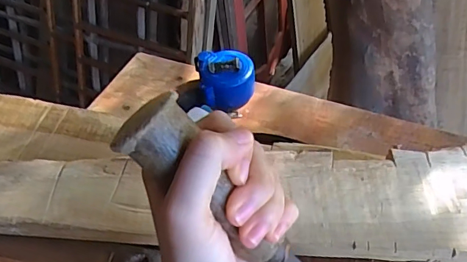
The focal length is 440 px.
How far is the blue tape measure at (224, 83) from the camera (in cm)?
48.7
